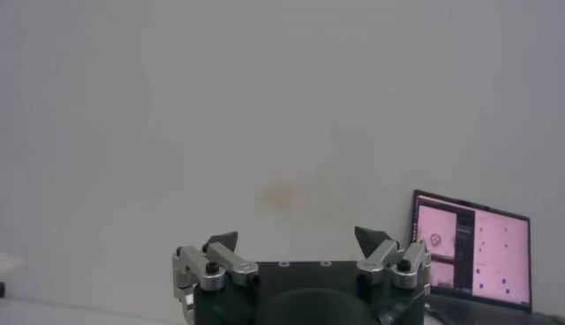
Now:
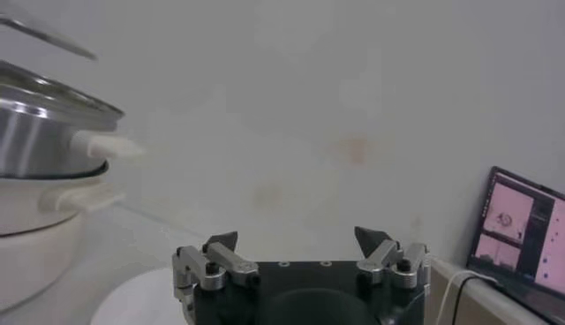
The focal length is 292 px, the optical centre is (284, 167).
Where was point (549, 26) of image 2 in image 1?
[433, 60]
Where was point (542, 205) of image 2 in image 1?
[465, 218]
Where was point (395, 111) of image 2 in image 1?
[311, 155]
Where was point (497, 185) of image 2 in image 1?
[421, 208]
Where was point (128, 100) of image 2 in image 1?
[39, 187]
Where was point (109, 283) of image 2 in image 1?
out of view
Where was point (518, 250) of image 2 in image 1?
[452, 266]
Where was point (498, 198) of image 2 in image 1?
[424, 219]
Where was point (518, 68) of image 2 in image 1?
[416, 98]
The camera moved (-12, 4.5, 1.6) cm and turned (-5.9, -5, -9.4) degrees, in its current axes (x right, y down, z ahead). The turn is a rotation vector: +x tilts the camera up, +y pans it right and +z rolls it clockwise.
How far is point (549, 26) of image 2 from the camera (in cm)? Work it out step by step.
In image 1: (433, 60)
Lens distortion: small
Corrected for the turn = (433, 60) rotated by (5.9, 5, 9.4) degrees = (494, 49)
Disparity in x = 494 − 549 = -55 px
Pixels from centre = 494 − 284 = 210 px
Depth = (focal length × move right − pixels from centre × move ahead) ÷ disparity = (292 × (-12) − 210 × 1.6) ÷ (-55) = (-3504 − 336) ÷ (-55) = -3840 ÷ (-55) = 69.8 cm
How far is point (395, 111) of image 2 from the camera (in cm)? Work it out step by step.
In image 1: (311, 155)
Lens distortion: small
Corrected for the turn = (311, 155) rotated by (5.9, 5, 9.4) degrees = (341, 131)
Disparity in x = 341 − 395 = -54 px
Pixels from centre = 341 − 284 = 57 px
Depth = (focal length × move right − pixels from centre × move ahead) ÷ disparity = (292 × (-12) − 57 × 1.6) ÷ (-54) = (-3504 − 91.2) ÷ (-54) = -3595.2 ÷ (-54) = 66.6 cm
